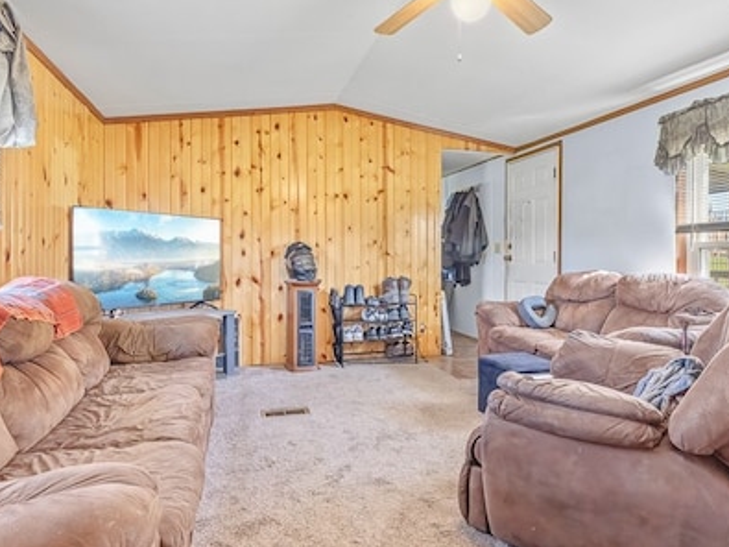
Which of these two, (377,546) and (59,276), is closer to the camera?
(377,546)

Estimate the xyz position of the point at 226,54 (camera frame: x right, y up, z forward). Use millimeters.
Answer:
(-897, 1421, 3336)

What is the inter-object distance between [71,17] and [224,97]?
5.40ft

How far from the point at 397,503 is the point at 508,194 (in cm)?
419

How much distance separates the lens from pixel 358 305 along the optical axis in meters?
4.80

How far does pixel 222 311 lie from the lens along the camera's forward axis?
173 inches

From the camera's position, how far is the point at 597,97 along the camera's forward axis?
12.6 ft

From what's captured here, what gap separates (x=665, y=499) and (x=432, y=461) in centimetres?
128

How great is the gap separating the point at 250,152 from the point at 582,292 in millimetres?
3108

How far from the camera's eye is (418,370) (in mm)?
4557

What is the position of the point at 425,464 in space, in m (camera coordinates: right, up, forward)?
(0.30, -0.93, 2.53)

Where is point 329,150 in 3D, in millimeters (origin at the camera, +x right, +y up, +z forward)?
(-335, 1183, 4948)

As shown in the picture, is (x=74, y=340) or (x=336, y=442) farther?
(x=336, y=442)

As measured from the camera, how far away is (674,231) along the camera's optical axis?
11.9 ft

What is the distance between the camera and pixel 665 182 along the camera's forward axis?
3.70m

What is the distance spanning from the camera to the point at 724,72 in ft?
10.5

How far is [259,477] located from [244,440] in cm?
50

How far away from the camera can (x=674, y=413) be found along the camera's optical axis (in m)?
1.46

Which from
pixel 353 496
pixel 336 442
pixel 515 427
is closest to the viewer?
pixel 515 427

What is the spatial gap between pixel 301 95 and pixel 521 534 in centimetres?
381

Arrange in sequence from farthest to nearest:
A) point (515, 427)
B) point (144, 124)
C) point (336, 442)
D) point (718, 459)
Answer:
point (144, 124)
point (336, 442)
point (515, 427)
point (718, 459)

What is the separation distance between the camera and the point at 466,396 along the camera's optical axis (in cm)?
375

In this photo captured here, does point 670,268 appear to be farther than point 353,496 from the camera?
Yes
